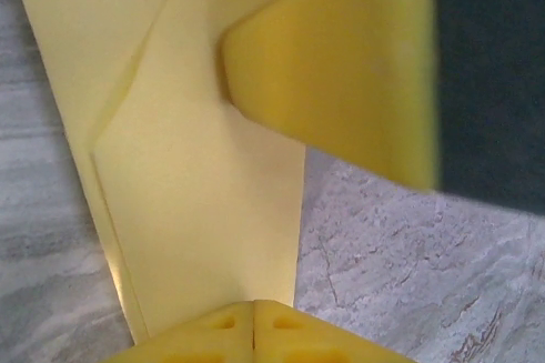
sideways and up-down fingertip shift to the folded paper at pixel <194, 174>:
left by 0.4 in and up by 1.4 in
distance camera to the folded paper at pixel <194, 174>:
3.2 in
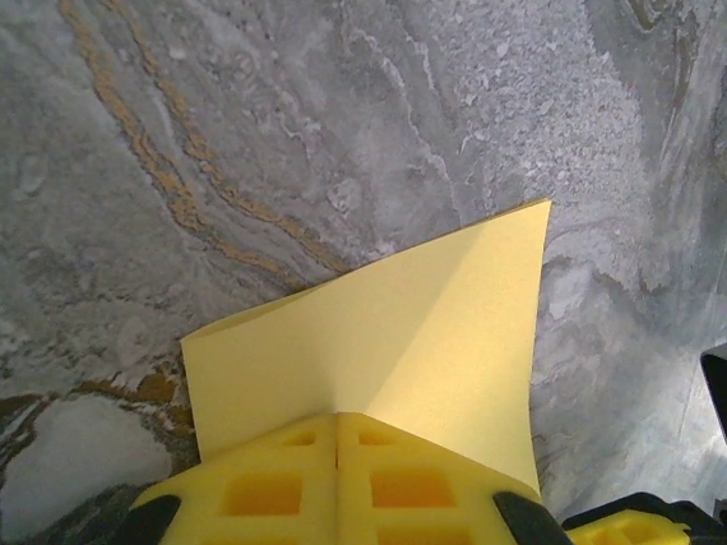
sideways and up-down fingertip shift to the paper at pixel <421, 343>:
right by 0.7 in and up by 0.3 in
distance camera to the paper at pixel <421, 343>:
4.2 in
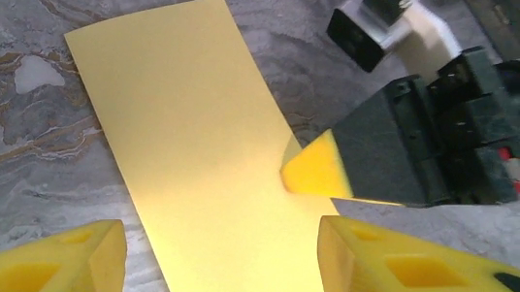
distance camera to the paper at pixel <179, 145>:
8.1 in
